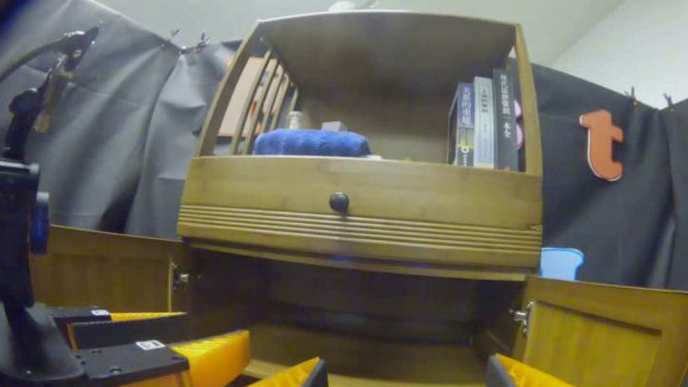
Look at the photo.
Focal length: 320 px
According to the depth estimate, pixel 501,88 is 550 mm from the camera.
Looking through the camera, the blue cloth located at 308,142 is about 460 mm away.
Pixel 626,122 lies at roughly 733 mm from the camera.
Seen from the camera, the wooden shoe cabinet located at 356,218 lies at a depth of 387 mm.
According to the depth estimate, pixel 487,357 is 436 mm from the camera.
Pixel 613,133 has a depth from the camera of 729 mm.
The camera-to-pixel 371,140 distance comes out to 838 mm.
